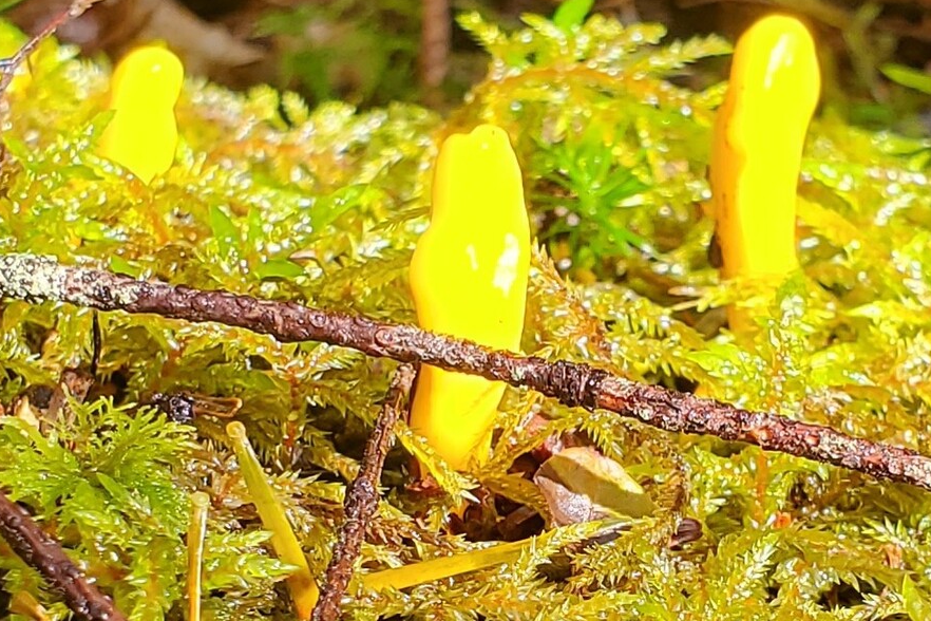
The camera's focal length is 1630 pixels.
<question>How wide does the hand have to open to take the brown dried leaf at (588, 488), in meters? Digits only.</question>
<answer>0.007</answer>
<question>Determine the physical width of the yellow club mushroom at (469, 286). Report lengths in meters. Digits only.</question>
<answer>0.012</answer>
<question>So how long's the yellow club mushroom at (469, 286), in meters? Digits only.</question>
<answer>0.034</answer>
